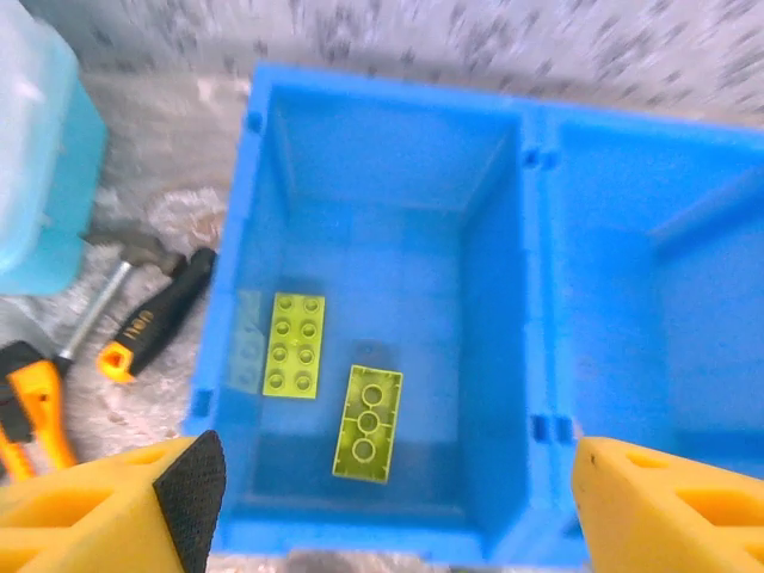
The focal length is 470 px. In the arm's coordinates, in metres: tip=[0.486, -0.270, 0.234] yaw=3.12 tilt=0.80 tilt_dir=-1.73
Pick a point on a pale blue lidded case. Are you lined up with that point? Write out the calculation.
Pale blue lidded case: pixel (36, 156)
Spot straight below the gripper: (349, 459)
Error right in the picture ≈ -0.175 m
Error up in the picture ≈ 0.151 m
Picture right, in the arm's axes = (cos(yaw), sin(yaw)) = (cos(3.12), sin(3.12)) = (-1.000, 0.022)
Picture up, in the arm's axes = (-sin(yaw), cos(yaw)) = (-0.022, -1.000)
Move = error right * picture right + error up * picture up = -0.175 * (-1.000, 0.022) + 0.151 * (-0.022, -1.000) = (0.172, -0.155) m
Goal = tip + move = (0.486, -0.270) + (0.172, -0.155) = (0.658, -0.425) m
Distance to move = sqrt(0.172^2 + (-0.155)^2) = 0.232 m
Lined up (within 0.02 m)? 0.232 >= 0.02, so no
